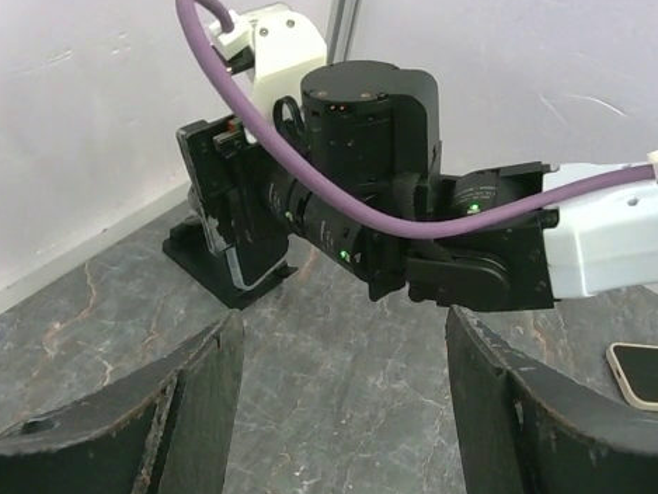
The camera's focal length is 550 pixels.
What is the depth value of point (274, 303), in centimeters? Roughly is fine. Its depth is about 55cm.
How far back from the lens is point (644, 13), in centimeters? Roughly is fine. Somewhere near 57cm.
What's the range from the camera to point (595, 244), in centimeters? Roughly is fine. Close to 26cm.
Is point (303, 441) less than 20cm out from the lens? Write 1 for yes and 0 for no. 0
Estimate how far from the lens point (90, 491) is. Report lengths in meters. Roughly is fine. 0.06m from the camera.
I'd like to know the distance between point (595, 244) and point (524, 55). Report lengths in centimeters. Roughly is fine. The distance is about 48cm.
